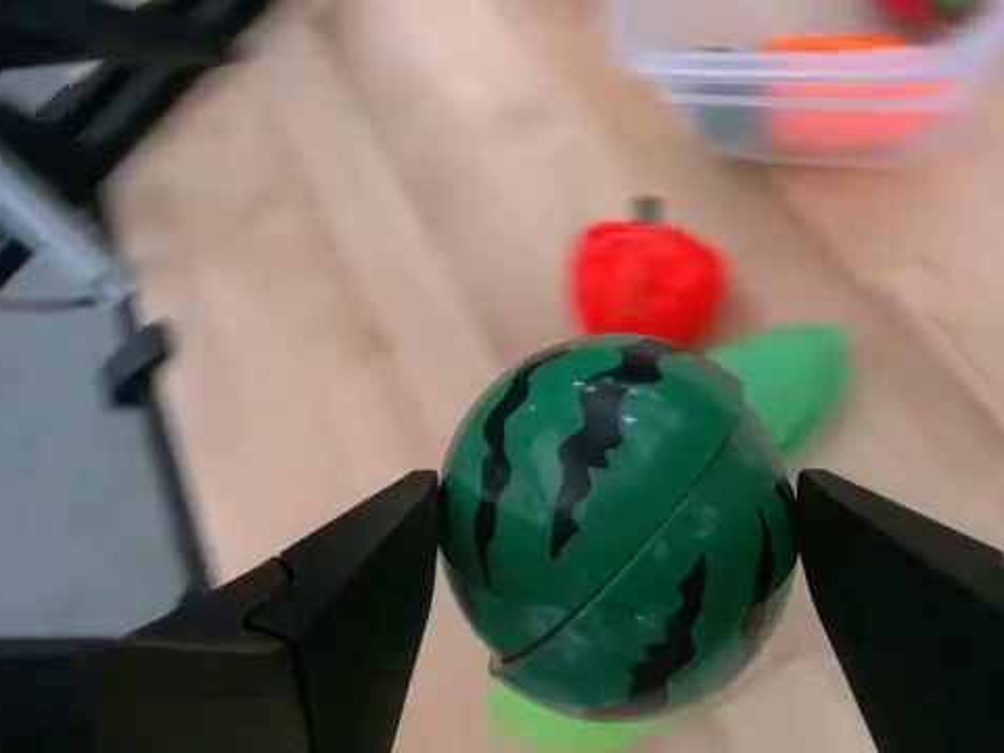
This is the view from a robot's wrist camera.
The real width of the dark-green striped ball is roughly 5cm.
